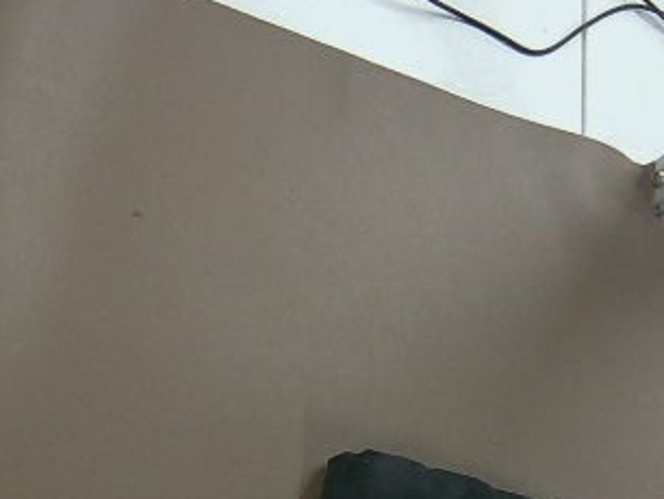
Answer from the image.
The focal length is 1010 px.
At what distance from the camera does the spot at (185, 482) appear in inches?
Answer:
14.1
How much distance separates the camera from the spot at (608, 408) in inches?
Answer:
17.9
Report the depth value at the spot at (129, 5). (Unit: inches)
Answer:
17.3
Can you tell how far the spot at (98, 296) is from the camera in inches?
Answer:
14.8
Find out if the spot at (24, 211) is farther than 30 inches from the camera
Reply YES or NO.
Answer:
NO.
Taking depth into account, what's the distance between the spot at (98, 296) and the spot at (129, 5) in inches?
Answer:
5.4
